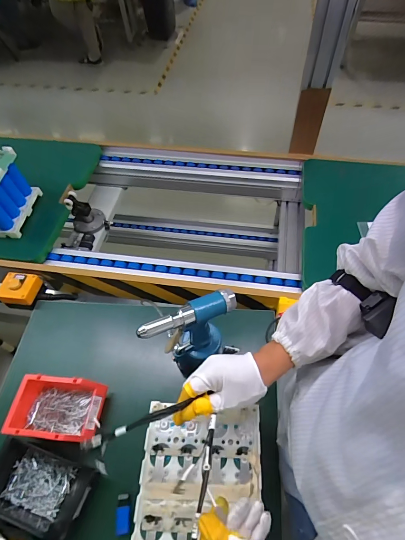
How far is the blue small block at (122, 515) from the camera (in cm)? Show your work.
Opposite edges: (124, 493), (122, 536)
Physical size ≈ 7.4 cm
Size in the image = √((124 - 122)² + (536 - 493)²) = 43 px
Focal length ≈ 310 px
Depth = focal length · physical size / size in the image = 310 · 7.4 / 43 = 53.3 cm
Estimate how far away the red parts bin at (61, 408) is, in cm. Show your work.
Opposite edges: (12, 403), (102, 413)
Physical size ≈ 17.8 cm
Size in the image = √((102 - 12)² + (413 - 403)²) = 91 px
Depth = focal length · physical size / size in the image = 310 · 17.8 / 91 = 60.6 cm
